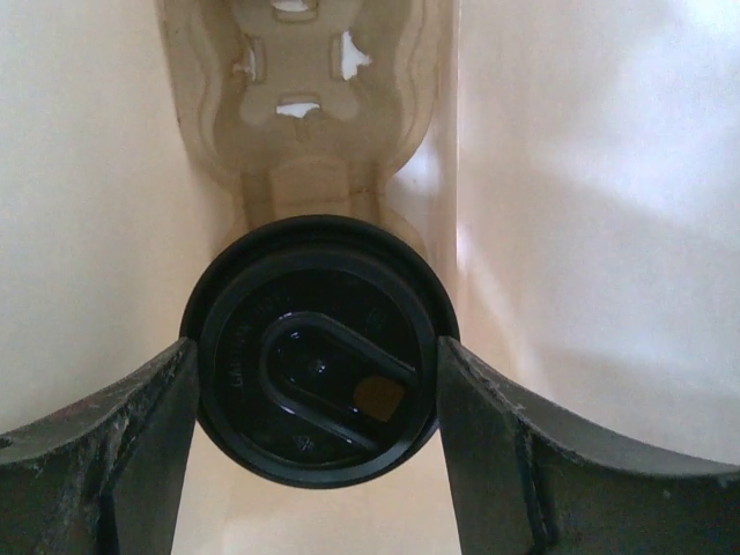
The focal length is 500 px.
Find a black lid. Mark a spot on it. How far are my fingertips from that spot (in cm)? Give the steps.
Where the fingertips would meet: pixel (320, 350), depth ~ 14.9 cm
Black lid: pixel (317, 317), depth ~ 13.4 cm
Ahead = object depth - fingertip depth = 13.4 - 14.9 = -1.5 cm
Right of the fingertips ~ 0.0 cm
Down from the fingertips ~ -1.1 cm
Straight-line distance = sqrt(ahead**2 + right**2 + down**2) = sqrt((-1.5)**2 + 0.0**2 + (-1.1)**2) = 1.9 cm
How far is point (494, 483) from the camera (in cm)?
9.9
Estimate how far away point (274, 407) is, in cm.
14.5
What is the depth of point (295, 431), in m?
0.15
